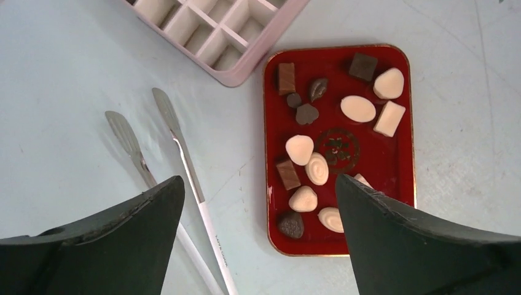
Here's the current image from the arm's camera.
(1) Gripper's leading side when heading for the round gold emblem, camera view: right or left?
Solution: right
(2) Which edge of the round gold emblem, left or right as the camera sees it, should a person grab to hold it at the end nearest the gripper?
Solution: left
